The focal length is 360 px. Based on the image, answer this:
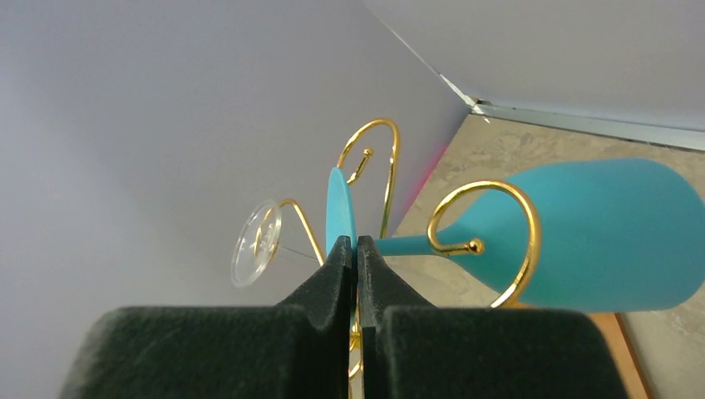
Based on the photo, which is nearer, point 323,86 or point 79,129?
point 79,129

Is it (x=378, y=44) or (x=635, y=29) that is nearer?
(x=635, y=29)

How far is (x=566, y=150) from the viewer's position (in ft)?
1.622

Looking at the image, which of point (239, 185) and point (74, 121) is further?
point (239, 185)

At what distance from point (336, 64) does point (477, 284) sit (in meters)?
0.402

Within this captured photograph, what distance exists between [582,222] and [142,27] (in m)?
0.536

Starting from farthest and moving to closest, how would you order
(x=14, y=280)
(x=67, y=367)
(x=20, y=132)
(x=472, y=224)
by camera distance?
(x=67, y=367) → (x=14, y=280) → (x=20, y=132) → (x=472, y=224)

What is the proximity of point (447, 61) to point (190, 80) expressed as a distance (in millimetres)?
401

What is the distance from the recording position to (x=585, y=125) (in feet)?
1.618

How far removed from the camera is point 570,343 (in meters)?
0.032

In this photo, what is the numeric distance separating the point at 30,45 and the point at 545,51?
2.001 feet

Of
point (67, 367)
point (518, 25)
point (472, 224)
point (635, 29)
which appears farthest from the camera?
point (67, 367)

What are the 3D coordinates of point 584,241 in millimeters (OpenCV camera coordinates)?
(96, 15, 153)

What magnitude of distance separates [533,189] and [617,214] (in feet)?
0.113

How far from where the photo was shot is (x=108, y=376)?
31 millimetres

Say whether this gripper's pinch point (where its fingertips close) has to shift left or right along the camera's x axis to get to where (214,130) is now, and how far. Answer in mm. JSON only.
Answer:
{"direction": "left", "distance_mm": 214}

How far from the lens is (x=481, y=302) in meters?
0.496

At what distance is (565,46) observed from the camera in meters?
0.399

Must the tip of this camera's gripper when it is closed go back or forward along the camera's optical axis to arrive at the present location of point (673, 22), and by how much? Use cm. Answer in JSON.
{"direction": "forward", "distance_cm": 14.7}

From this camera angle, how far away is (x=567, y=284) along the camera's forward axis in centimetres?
15.6

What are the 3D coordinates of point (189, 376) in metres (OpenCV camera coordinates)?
(-0.015, 0.015, 0.031)

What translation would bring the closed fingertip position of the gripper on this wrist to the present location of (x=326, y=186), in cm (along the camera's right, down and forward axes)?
(-5.7, -4.9, 49.3)

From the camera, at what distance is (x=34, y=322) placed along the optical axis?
20.16 inches

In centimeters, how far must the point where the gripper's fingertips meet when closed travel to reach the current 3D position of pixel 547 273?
8.5

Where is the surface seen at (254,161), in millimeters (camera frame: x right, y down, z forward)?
(-166, -70, 574)

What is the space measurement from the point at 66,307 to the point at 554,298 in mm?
641

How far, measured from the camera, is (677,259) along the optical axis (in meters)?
0.151
